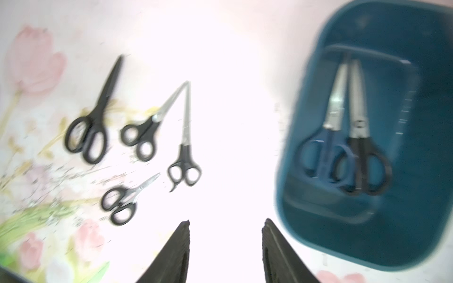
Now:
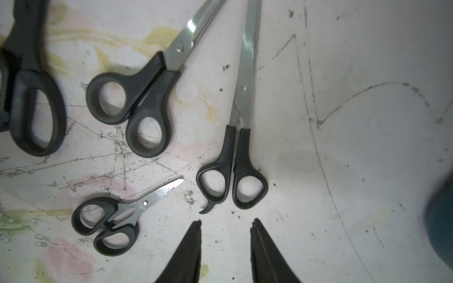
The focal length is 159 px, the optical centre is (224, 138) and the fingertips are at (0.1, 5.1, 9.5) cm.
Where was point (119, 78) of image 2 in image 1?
[134, 126]
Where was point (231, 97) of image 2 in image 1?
[182, 132]
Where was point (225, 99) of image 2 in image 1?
[179, 133]
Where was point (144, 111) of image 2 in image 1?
[144, 140]
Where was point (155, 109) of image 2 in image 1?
[148, 139]
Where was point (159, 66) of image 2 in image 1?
[151, 121]
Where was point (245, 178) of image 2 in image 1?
[190, 169]
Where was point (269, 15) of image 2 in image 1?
[194, 100]
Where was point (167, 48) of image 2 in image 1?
[154, 114]
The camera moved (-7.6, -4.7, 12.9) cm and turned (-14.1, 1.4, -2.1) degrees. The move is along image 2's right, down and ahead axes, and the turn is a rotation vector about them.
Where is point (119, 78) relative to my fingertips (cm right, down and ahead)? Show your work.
In image 1: (134, 126)
Lens distortion: small
Without the rotation = (134, 126) rotated by (14.1, -1.4, 2.1) degrees = (125, 81)
Disparity in x = 125 − 119 = 6 px, too small to triangulate
Depth by eye ≈ 10.7 cm
Right of the camera ≈ -7.1 cm
Down from the camera ≈ -3.8 cm
From the fingertips = (right, down, depth) − fingertips = (-7.1, -3.8, 10.7) − (0.1, 5.1, 9.5) = (-7.2, -8.9, 1.2) cm
If I closed now, would that point be between the fingertips? no
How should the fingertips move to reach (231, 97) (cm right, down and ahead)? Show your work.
In image 1: (182, 132)
Lens distortion: small
Without the rotation = (182, 132) rotated by (14.1, -1.4, 2.1) degrees = (177, 90)
Disparity in x = 177 − 231 = -54 px
Pixels from centre = 177 − 224 = -47 px
Depth = (focal length × move right − pixels from centre × move ahead) / disparity = (159 × (-7.6) − (-47) × 12.9) / (-54) = (-1208.4 − (-606.3)) / (-54) = -602.1 / (-54) = 11.2 cm
Right of the camera ≈ 0.5 cm
Down from the camera ≈ -2.7 cm
From the fingertips = (right, down, depth) − fingertips = (0.5, -2.7, 11.2) − (0.1, 5.1, 9.5) = (0.4, -7.8, 1.7) cm
If I closed now, would that point be between the fingertips? no
